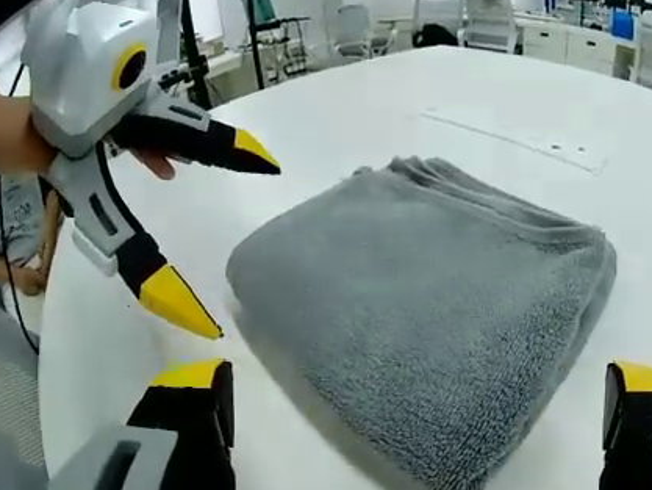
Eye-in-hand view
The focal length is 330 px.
Q: Is the surface at (214, 124) farther from the camera than the surface at (413, 440), or is it the other way around?
A: The surface at (214, 124).
Q: which is nearer, the surface at (435, 399) or the surface at (216, 207)
A: The surface at (435, 399).
Q: Which of these two is further from the camera: the surface at (619, 295), the surface at (627, 343)?
A: The surface at (619, 295).
Q: For this image, determine the depth of the surface at (158, 74).
A: 0.713 metres.
Q: how far is it the surface at (413, 440) to the surface at (216, 207)
A: 0.302 metres.
